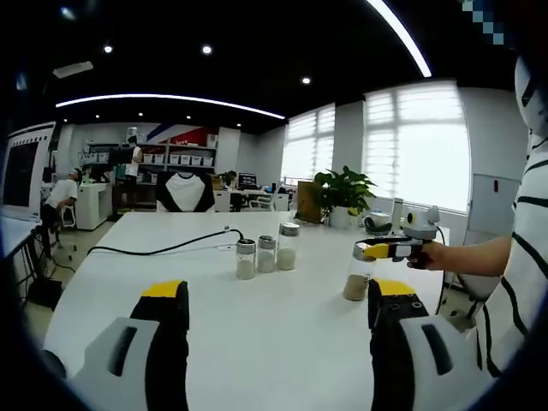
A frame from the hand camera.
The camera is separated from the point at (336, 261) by 0.5m.
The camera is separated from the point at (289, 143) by 4.3m.
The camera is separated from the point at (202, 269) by 0.4m.
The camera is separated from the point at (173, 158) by 4.1m.
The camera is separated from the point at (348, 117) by 2.7m.
